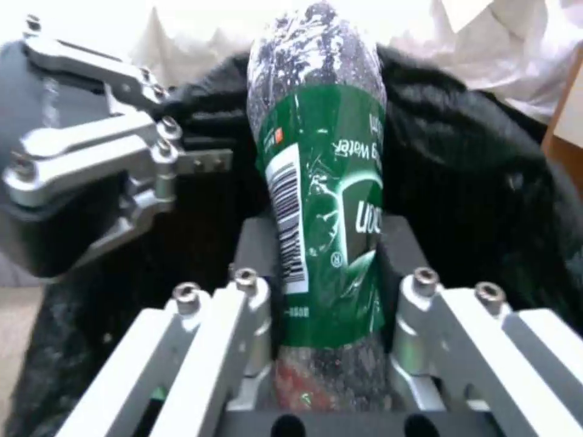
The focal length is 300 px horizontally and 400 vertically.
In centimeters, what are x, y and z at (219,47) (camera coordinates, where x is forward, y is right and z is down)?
(44.5, -11.0, -19.7)

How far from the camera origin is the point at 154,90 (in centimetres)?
14.5

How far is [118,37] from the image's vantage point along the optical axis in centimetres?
40.4

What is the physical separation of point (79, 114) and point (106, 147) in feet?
0.057

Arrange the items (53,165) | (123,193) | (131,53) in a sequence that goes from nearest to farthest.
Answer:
(53,165) < (123,193) < (131,53)

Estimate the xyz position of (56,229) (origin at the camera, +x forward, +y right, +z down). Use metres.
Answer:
(0.108, -0.086, 0.002)

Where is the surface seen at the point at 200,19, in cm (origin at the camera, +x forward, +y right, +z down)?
(42.0, -13.0, -21.7)

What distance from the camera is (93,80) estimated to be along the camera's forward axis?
13.3 centimetres

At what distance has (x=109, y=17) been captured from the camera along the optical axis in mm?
394

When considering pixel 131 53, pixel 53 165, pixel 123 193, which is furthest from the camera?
pixel 131 53

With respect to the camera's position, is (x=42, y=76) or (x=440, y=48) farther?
(x=440, y=48)

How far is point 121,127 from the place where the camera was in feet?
0.398

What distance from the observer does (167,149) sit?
13.2cm

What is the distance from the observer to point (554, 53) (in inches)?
22.62

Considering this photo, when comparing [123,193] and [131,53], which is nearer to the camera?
[123,193]

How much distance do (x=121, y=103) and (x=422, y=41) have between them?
0.496m

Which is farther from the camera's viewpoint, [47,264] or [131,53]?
[131,53]

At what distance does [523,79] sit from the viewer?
1.898 feet

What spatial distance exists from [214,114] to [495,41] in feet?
1.779

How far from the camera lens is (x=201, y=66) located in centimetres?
45.9

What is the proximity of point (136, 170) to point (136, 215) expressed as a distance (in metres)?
0.016

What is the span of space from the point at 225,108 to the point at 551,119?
0.692 meters

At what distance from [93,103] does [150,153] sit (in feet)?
0.095
